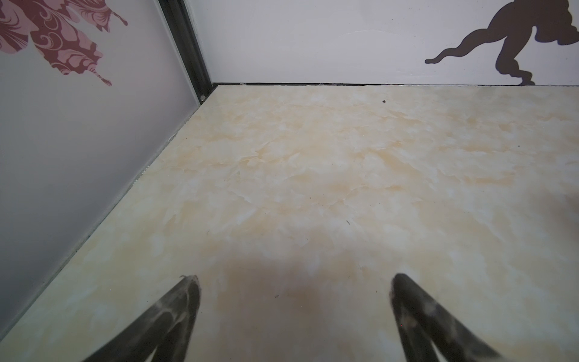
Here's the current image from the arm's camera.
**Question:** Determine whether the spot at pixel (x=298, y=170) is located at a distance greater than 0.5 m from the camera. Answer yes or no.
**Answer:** no

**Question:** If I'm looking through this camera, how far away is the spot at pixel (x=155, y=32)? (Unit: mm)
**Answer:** Estimated at 348 mm.

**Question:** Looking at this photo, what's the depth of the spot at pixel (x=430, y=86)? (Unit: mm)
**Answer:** 364 mm.

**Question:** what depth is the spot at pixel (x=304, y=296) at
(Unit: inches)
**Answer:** I'd say 6.3 in.

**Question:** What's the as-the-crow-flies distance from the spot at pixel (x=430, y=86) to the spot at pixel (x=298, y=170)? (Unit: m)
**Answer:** Just about 0.301 m.

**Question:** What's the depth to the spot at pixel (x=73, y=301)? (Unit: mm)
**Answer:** Around 168 mm.

